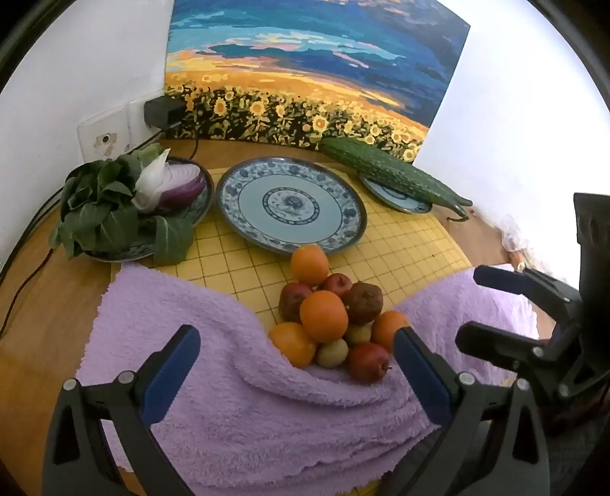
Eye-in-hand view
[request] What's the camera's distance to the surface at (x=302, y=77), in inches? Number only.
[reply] 11.4
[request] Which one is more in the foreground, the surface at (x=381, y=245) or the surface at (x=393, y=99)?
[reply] surface at (x=381, y=245)
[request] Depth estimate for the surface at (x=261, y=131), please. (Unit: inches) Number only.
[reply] 14.3
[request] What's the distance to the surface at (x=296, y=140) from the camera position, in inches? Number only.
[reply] 15.1
